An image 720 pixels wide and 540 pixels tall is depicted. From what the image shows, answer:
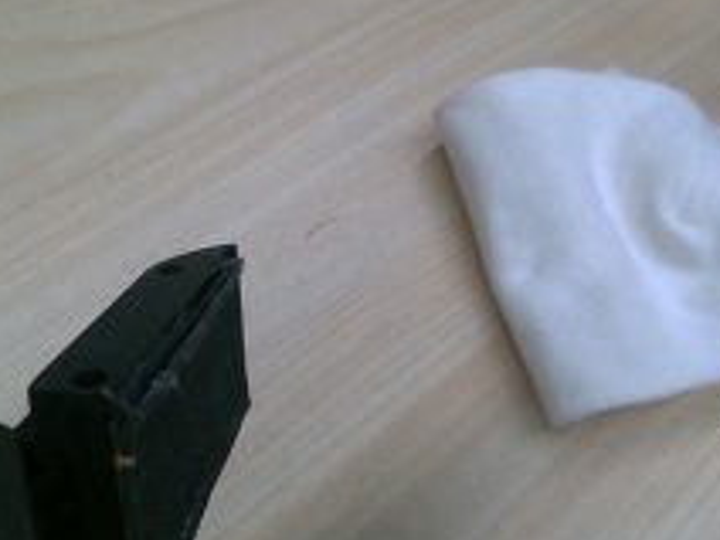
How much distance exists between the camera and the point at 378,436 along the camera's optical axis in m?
0.148

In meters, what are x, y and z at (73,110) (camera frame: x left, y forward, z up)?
(0.065, 0.175, 0.037)

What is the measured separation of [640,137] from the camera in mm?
170

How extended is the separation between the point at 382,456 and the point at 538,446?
0.109ft

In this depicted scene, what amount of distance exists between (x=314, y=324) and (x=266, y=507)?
39 millimetres

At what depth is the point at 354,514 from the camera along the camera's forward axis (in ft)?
0.456

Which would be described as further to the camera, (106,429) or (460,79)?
(460,79)

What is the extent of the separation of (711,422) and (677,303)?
2.8cm

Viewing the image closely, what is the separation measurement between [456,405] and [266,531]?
0.148 ft

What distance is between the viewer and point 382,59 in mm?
202

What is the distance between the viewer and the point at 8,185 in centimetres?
16.3

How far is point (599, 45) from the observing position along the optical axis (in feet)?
0.731

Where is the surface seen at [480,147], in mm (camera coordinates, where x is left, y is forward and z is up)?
(-29, 171, 29)

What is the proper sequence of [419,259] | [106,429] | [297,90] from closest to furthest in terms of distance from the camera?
[106,429] < [419,259] < [297,90]

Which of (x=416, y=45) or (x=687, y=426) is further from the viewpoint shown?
(x=416, y=45)

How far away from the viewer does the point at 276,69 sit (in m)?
0.193

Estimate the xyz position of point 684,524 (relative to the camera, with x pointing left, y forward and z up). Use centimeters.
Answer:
(-6.7, 14.8, -5.3)

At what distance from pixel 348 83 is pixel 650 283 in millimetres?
93

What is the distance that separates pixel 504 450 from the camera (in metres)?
0.150

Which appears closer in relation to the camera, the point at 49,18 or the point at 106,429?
the point at 106,429

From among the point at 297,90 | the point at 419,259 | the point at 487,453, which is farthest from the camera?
the point at 297,90

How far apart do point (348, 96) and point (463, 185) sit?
4.2 centimetres

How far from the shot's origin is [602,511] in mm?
147
